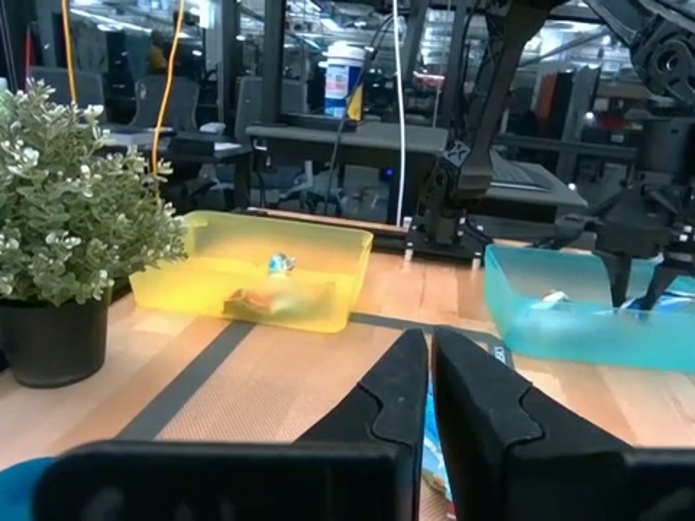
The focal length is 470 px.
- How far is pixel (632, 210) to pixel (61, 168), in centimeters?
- Around 46.4 centimeters, point to point.
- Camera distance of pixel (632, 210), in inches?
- Around 16.7 inches.
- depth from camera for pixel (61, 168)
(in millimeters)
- Approximately 308 millimeters.
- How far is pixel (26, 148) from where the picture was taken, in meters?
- Maybe 0.304 meters.
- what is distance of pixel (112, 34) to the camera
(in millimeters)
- Depth: 3049 millimeters.
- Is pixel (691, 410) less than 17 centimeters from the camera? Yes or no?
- no
